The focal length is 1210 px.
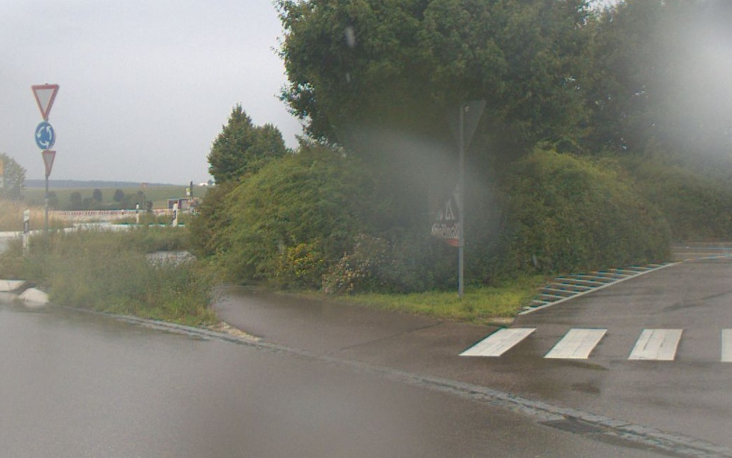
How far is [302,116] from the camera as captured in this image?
25508 mm

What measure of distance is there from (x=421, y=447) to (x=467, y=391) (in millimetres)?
2390

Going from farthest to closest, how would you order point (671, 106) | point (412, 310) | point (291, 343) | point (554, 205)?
point (671, 106) → point (554, 205) → point (412, 310) → point (291, 343)

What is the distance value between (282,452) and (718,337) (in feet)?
21.1

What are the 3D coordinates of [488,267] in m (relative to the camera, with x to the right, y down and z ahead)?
(1.91, 0.56, 19.23)

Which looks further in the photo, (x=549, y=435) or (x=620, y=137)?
(x=620, y=137)

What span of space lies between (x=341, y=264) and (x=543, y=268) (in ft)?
11.8

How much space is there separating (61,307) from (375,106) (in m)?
5.65

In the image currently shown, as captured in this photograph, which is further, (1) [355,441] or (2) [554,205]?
(2) [554,205]

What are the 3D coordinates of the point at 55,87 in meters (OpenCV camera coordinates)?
(-6.67, -2.90, 25.42)

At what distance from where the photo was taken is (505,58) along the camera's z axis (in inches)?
660

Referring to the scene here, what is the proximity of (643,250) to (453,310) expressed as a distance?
26.9 feet

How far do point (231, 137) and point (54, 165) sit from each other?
49652 mm

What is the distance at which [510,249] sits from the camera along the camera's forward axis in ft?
64.6

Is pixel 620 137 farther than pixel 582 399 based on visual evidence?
Yes

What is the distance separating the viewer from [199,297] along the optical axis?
16541 millimetres

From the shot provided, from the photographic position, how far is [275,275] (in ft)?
72.3

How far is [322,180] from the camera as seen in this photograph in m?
22.3

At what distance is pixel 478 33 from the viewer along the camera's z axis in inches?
671

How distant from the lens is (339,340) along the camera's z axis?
1307 cm

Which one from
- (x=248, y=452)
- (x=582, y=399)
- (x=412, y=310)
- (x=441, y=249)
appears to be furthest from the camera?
(x=441, y=249)

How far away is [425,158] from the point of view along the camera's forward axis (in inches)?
731

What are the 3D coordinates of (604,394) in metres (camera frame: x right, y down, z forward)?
(1.86, 1.23, 9.70)
